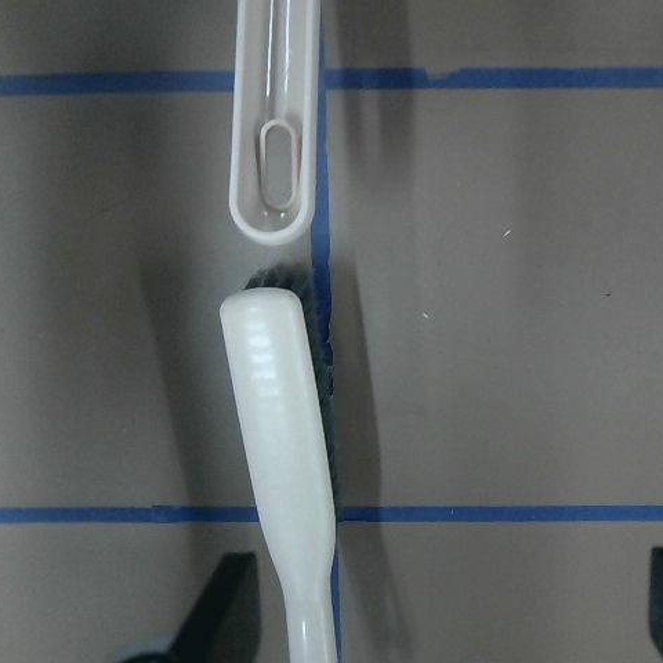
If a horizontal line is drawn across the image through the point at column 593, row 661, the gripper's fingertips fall above it.
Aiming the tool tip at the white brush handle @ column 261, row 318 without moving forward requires 3 in to the left and 2 in up.
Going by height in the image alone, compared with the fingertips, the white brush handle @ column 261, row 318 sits higher.
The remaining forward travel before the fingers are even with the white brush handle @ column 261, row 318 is 5 in.
